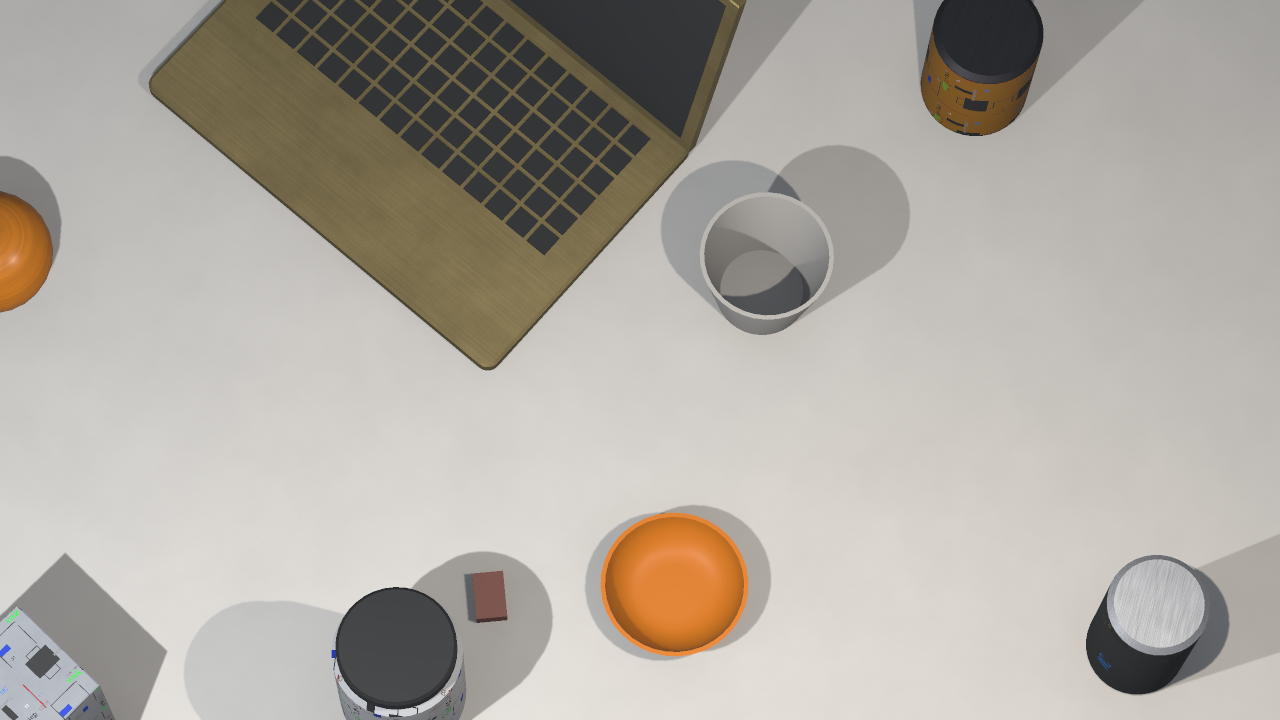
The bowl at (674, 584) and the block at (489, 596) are 0.12 m apart.
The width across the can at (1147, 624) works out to 0.06 m.
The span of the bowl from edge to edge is 0.10 m.
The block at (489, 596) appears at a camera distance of 2.87 m.
